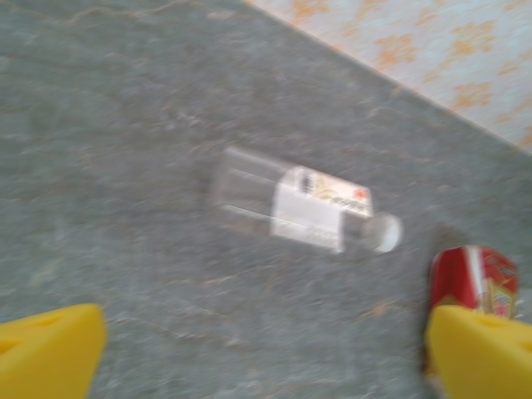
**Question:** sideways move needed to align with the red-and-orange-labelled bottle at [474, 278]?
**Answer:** 206 mm to the right

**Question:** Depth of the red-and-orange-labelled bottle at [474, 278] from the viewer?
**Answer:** 320 mm

